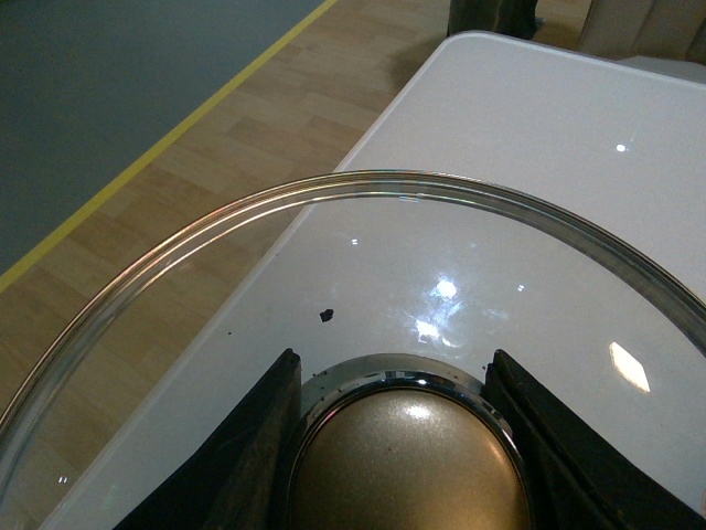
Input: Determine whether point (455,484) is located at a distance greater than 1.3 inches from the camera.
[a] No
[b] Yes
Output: b
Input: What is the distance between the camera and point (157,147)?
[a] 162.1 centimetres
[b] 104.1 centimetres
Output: a
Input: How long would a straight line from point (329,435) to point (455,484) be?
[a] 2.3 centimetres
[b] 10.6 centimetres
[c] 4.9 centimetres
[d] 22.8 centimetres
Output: a
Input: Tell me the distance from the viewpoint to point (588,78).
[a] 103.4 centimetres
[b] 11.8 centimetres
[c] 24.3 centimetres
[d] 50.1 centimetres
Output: d
